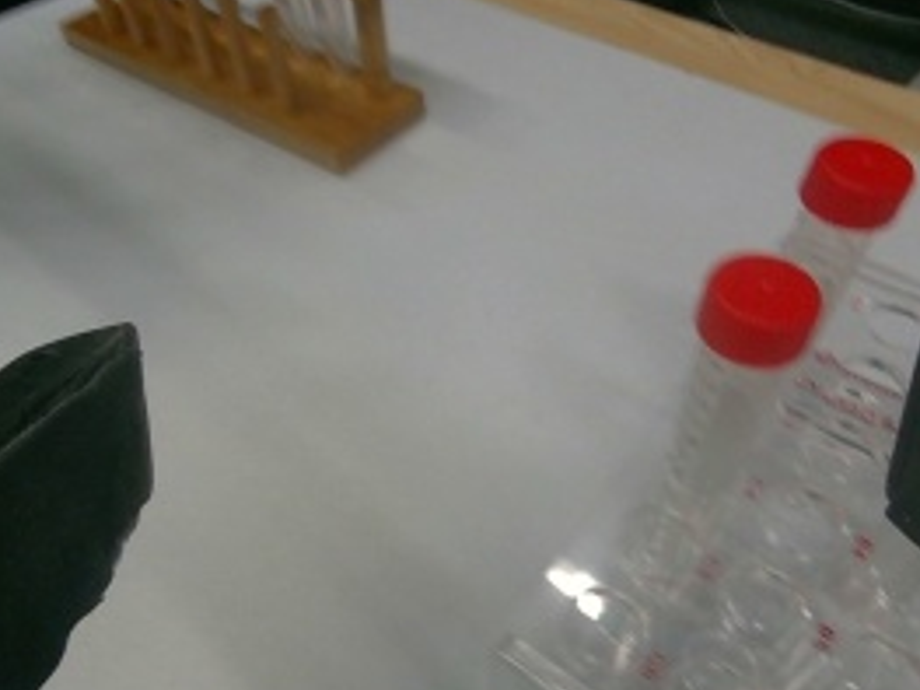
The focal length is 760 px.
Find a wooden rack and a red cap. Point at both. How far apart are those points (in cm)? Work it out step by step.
Wooden rack: pixel (323, 106), depth ≈ 39.2 cm
Red cap: pixel (764, 299), depth ≈ 13.5 cm
Difference across the image ≈ 15.6 cm
Depth difference = 39.2 - 13.5 = 25.7 cm
Straight-line distance = sqrt(difference across the image^2 + depth difference^2) = sqrt(15.6^2 + 25.7^2) = 30.1 cm
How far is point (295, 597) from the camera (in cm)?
23.1
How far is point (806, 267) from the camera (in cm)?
17.8
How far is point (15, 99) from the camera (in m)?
0.44
